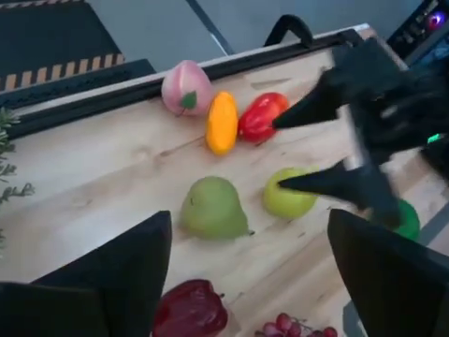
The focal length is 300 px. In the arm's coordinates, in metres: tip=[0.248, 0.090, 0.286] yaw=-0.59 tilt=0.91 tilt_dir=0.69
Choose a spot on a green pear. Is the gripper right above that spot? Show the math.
Green pear: at (212, 214)
Where the gripper would land: (145, 305)
Error right in the image ≈ 0.060 m
Error up in the image ≈ 0.097 m
Image right, in the arm's axes = (cos(yaw), sin(yaw)) = (cos(-0.59), sin(-0.59)) = (0.831, -0.556)
Image up, in the arm's axes = (-sin(yaw), cos(yaw)) = (0.556, 0.831)
Move = error right × image right + error up × image up = 0.060 × (0.831, -0.556) + 0.097 × (0.556, 0.831) = (0.104, 0.047) m
Target = tip + move = (0.248, 0.090) + (0.104, 0.047) = (0.352, 0.137) m
Distance to move = √(0.104² + 0.047²) = 0.114 m
Lined up (within 0.02 m)? 0.114 ≥ 0.02, so no
